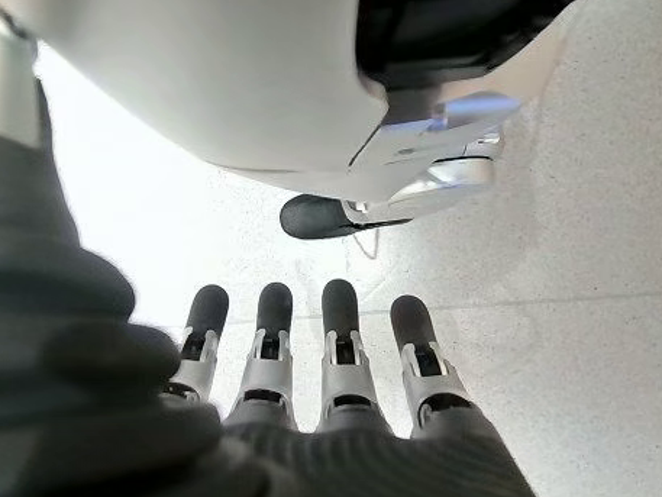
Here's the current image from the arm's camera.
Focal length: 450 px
Relative to the camera, the spot at (633, 360) sits at a depth of 65.8 cm.
From where the picture was taken, the spot at (184, 196) is about 62.2 cm away.
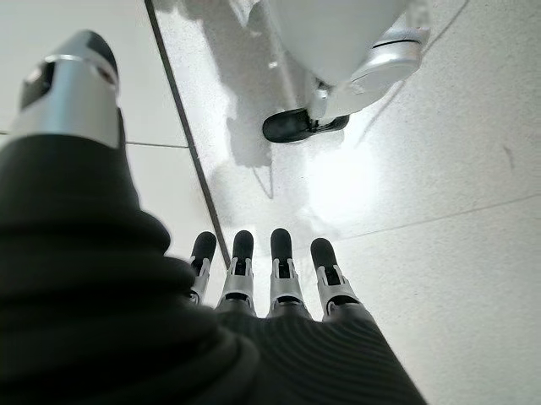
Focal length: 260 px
Relative to the camera, the spot at (346, 150) sits at a depth of 57.4 cm.
From where the picture was taken, the spot at (221, 136) is about 60.7 cm away.
